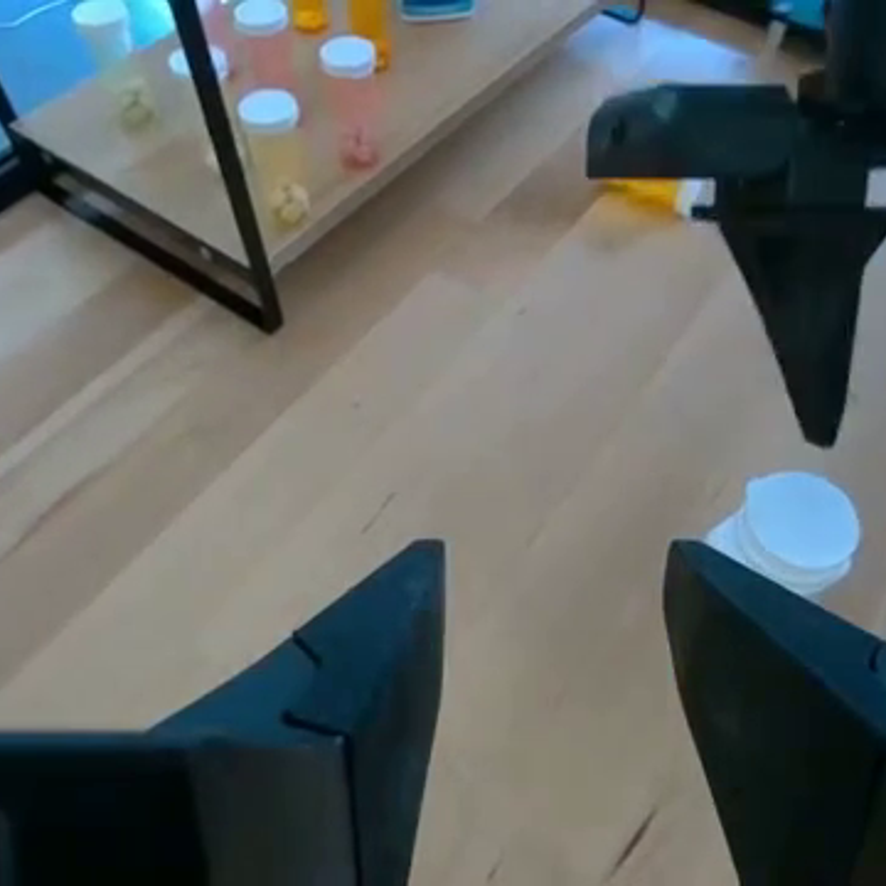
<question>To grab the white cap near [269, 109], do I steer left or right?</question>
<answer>left</answer>
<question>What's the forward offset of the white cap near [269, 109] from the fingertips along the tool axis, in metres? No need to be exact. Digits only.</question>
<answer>0.30</answer>
